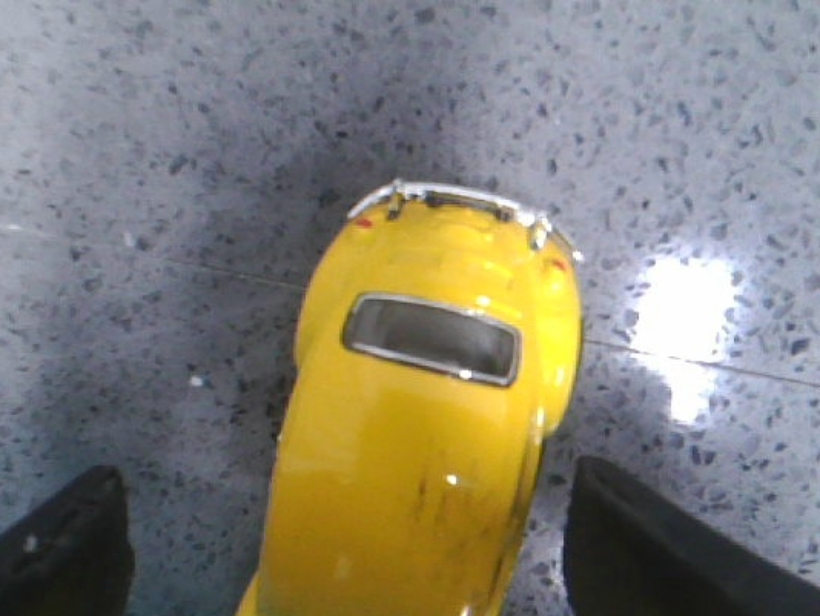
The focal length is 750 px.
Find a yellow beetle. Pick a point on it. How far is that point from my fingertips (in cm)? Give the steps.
Where the fingertips would meet: at (337, 553), depth ≈ 11.6 cm
Yellow beetle: at (407, 478), depth ≈ 10.4 cm
Ahead = object depth - fingertip depth = 10.4 - 11.6 = -1.2 cm
Right of the fingertips ≈ 1.0 cm
Down from the fingertips ≈ -1.4 cm
Distance = sqrt(ahead^2 + right^2 + down^2) = sqrt((-1.2)^2 + 1.0^2 + (-1.4)^2) = 2.1 cm
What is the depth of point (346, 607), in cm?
10.9
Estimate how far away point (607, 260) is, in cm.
13.4
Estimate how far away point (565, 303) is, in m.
0.117
